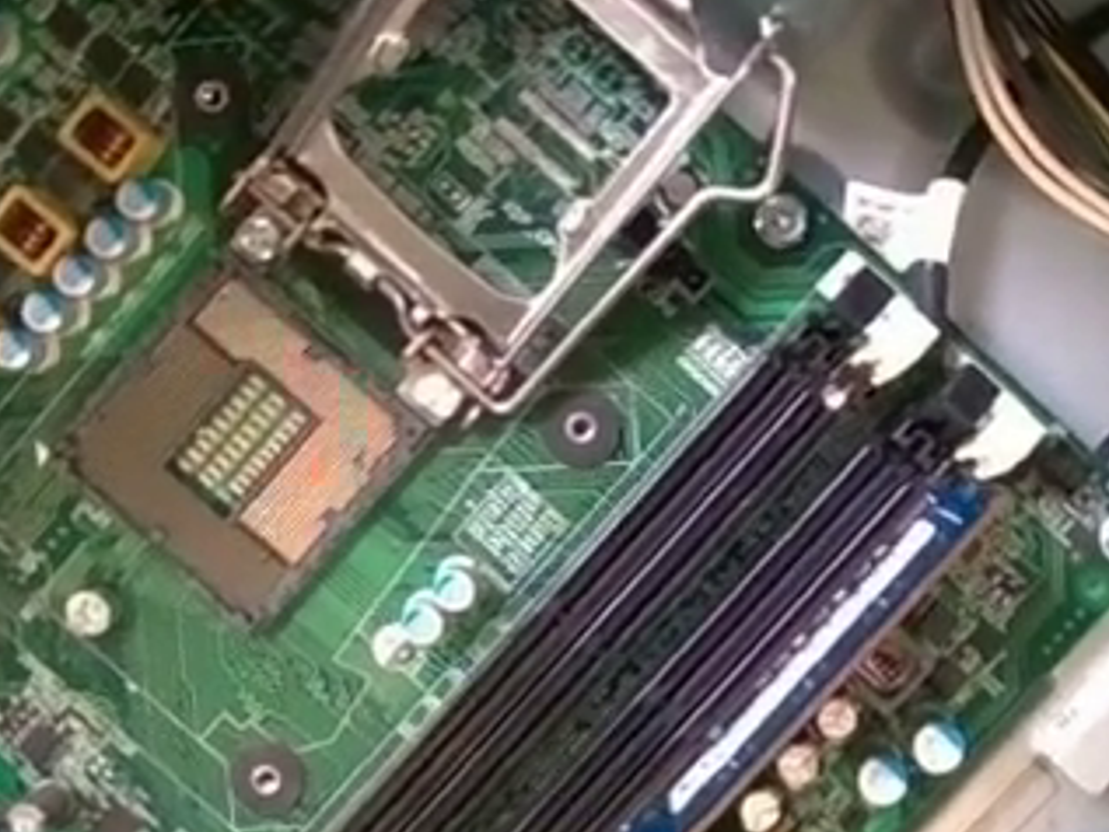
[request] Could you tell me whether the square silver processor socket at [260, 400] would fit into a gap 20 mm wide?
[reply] No.
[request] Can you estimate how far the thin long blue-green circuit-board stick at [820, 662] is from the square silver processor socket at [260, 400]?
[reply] About 9.4 cm.
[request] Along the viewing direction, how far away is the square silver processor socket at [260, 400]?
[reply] About 21.3 cm.
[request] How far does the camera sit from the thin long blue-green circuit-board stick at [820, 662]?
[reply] About 18.6 cm.
